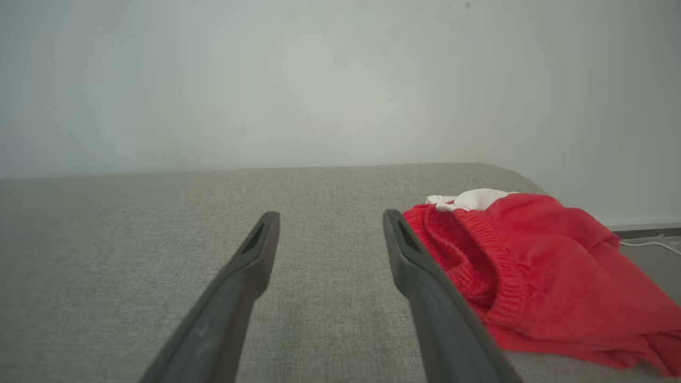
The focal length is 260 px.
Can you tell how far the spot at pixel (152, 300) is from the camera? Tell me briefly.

About 0.181 metres.

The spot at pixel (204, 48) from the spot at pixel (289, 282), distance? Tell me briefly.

It's about 0.403 metres.

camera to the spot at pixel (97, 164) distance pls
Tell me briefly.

0.489 metres, roughly.

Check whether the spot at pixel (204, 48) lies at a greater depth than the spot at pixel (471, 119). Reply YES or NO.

NO

